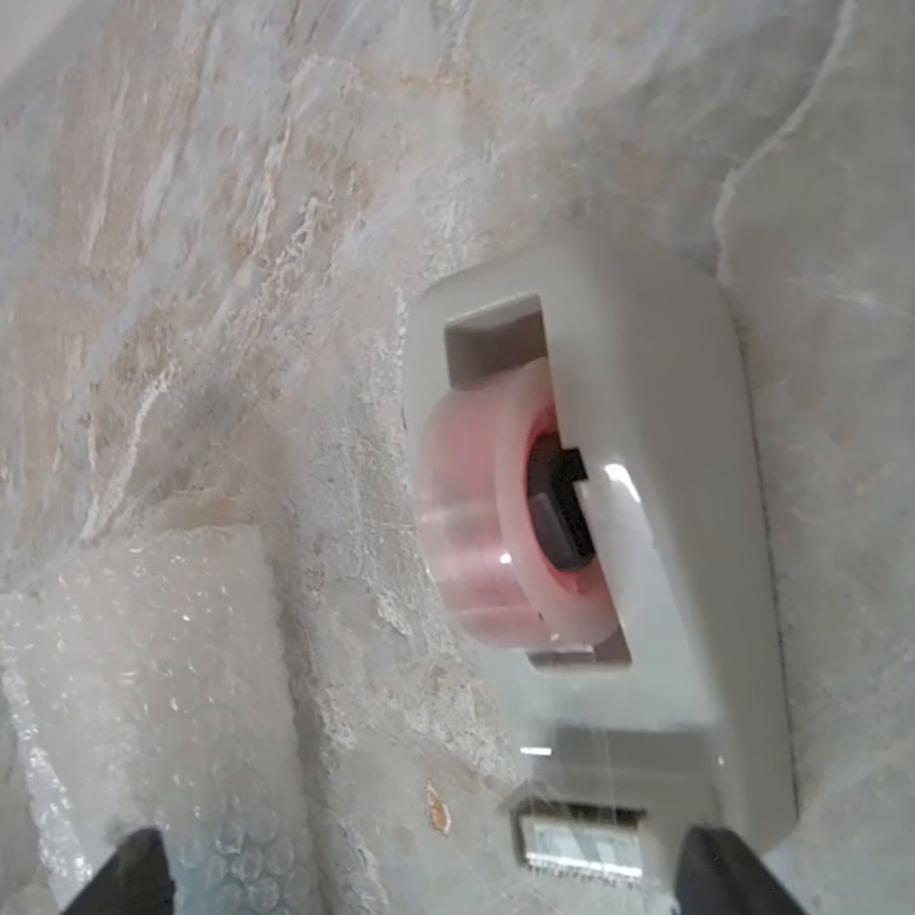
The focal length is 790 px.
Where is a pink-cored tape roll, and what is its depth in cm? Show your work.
Location: (517, 601)
Edges: (467, 389), (537, 648)
Size in pixels = sqrt((537 - 467)**2 + (648 - 389)**2) = 268 px
True size ~ 4.7 cm
Distance = focal length * true size / size in pixels = 790 * 4.7 / 268 = 13.9 cm
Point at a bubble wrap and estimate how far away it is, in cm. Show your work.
Location: (142, 660)
Edges: (41, 837), (302, 792)
Size in pixels = sqrt((302 - 41)**2 + (837 - 792)**2) = 265 px
True size ~ 7.2 cm
Distance = focal length * true size / size in pixels = 790 * 7.2 / 265 = 21.5 cm
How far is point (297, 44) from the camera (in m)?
0.270
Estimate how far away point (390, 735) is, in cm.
23.2
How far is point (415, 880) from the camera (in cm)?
22.3
